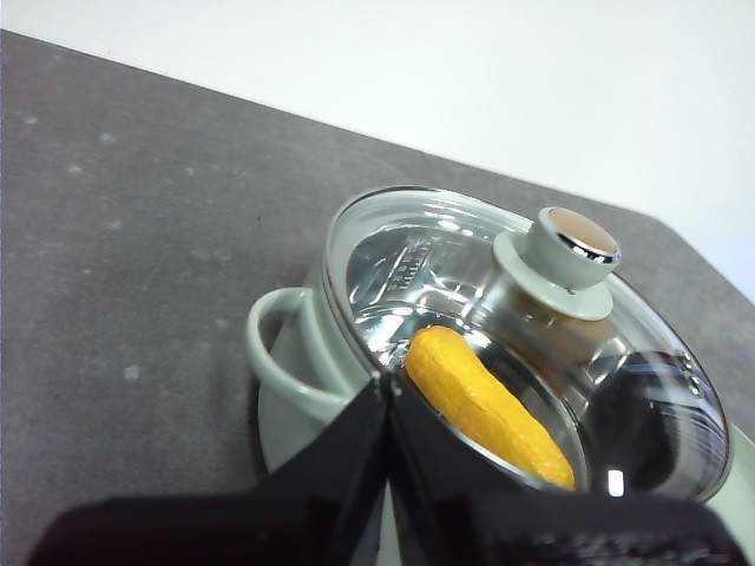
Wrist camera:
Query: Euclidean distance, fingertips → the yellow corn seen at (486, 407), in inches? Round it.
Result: 8 inches.
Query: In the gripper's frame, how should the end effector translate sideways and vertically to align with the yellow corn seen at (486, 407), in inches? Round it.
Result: Right 2 inches; down 4 inches.
